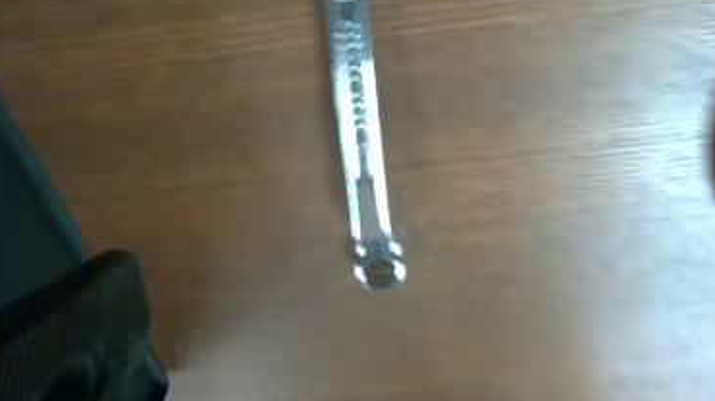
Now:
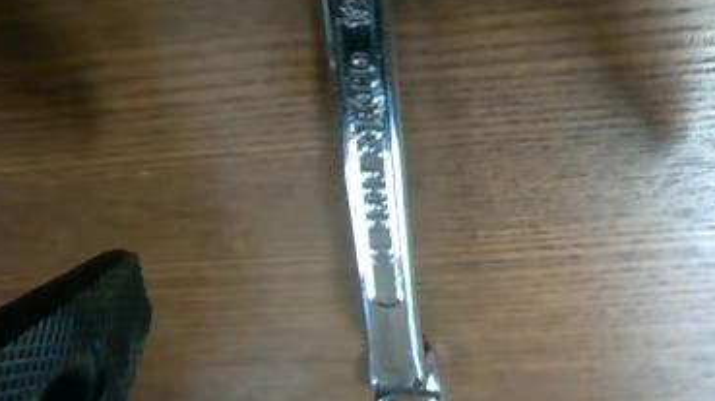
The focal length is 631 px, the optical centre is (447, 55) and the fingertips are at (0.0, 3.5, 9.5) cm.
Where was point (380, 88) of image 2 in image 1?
[361, 40]
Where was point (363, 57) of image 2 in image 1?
[349, 22]
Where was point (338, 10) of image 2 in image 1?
out of view
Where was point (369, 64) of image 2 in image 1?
[353, 26]
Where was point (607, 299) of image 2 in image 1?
[512, 186]
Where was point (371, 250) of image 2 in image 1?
[356, 147]
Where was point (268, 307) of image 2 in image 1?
[280, 200]
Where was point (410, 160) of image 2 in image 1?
[377, 90]
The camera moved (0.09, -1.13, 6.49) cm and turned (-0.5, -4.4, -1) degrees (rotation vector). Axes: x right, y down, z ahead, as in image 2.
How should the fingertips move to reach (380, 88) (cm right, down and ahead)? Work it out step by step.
Match in image 1: (361, 40)
Lens distortion: small
Corrected for the turn = (361, 40) rotated by (0.5, 4.4, 1) degrees = (410, 34)
Shift in y = 34 - 88 = -54 px
Pixels from centre = 34 - 55 = -21 px
Depth = (focal length × move down - pixels from centre × move ahead) / shift = (631 × (-1.13) - (-21) × 6.49) / (-54) = (-713.03 - (-136.29)) / (-54) = -576.74 / (-54) = 10.7 cm
Right of the camera = (x - centre x) × depth / focal length = (380 - 447) × 10.7 / 631 = -1.1 cm
Down from the camera = (y - centre y) × depth / focal length = (88 - 55) × 10.7 / 631 = 0.6 cm
Offset = (right, down, depth) - fingertips = (-1.1, 0.6, 10.7) - (0.0, 3.5, 9.5) = (-1.1, -2.9, 1.2) cm
Between the fingers? no
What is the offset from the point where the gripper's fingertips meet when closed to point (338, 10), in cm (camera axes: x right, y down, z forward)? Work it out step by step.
Match in image 1: out of view, so can't triangulate
Depth by eye ≈ 9.5 cm
Right of the camera = (x - centre x) × depth / focal length = (338 - 447) × 9.5 / 631 = -1.6 cm
Down from the camera = (y - centre y) × depth / focal length = (10 - 55) × 9.5 / 631 = -0.7 cm
Offset = (right, down, depth) - fingertips = (-1.6, -0.7, 9.5) - (0.0, 3.5, 9.5) = (-1.6, -4.2, 0.0) cm
Between the fingers? no
